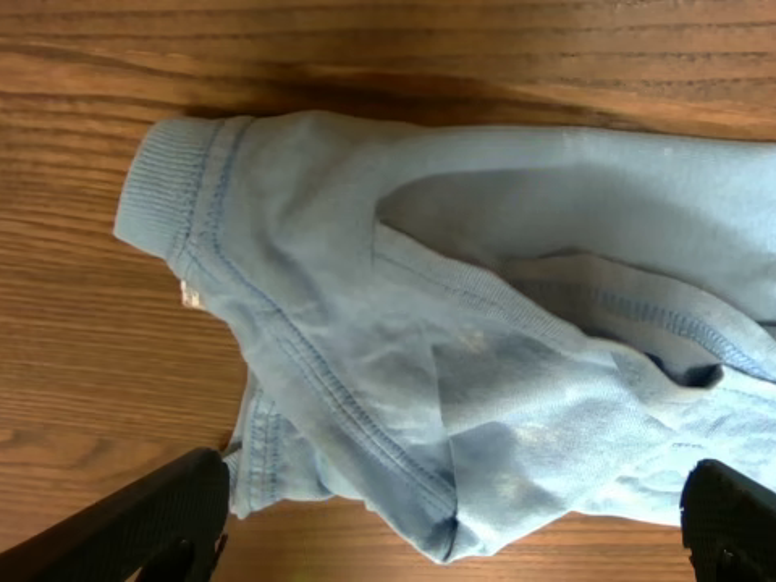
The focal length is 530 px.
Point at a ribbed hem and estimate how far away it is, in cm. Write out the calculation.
Pixel: (164, 177)
Endpoints: (144, 251), (181, 120)
Size in pixels = √((181 − 144)² + (251 − 120)²) = 136 px
True size ≈ 3.8 cm
Depth = focal length × true size ÷ size in pixels = 530 × 3.8 ÷ 136 = 14.8 cm
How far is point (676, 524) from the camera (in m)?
0.227
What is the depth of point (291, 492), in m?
0.216
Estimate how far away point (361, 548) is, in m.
0.265
